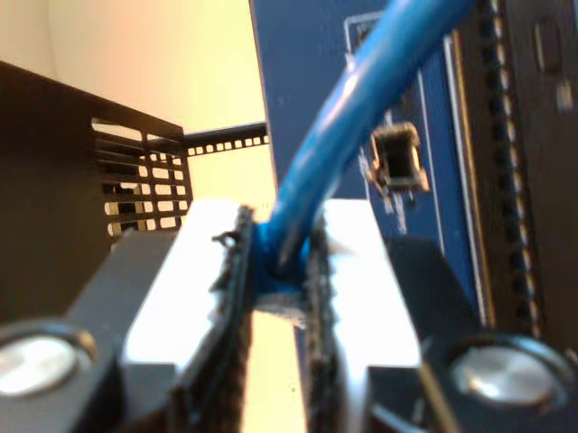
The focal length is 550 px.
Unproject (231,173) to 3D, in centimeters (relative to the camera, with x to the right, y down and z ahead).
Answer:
(-25.8, -16.5, 221.3)

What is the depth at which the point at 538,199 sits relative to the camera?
0.120 meters

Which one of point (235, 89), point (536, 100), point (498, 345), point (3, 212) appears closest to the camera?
point (498, 345)

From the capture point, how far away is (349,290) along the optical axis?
0.254 feet

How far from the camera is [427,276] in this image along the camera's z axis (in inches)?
3.23

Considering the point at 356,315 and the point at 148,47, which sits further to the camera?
the point at 148,47

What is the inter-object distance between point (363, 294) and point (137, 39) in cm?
278.5

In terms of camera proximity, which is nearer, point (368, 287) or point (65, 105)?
point (368, 287)

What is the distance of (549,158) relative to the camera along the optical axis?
0.394ft

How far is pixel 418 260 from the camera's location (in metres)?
0.087

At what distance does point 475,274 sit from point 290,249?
0.057 metres

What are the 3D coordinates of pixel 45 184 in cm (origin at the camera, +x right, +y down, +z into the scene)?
(-14.2, -1.7, 31.4)

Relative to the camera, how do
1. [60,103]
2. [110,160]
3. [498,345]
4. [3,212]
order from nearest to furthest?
1. [498,345]
2. [3,212]
3. [60,103]
4. [110,160]

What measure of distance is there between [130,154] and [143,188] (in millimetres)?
30

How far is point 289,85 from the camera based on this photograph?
0.139 meters

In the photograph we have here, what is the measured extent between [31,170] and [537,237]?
0.270 metres

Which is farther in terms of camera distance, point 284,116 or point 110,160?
point 110,160

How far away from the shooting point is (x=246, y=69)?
239.1 cm

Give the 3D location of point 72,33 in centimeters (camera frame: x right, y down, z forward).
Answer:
(-112.5, -91.4, 279.8)

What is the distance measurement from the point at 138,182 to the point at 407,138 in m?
0.360

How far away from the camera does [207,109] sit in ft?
7.978

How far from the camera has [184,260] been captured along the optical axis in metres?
0.085

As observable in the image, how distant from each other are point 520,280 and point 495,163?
0.026 metres
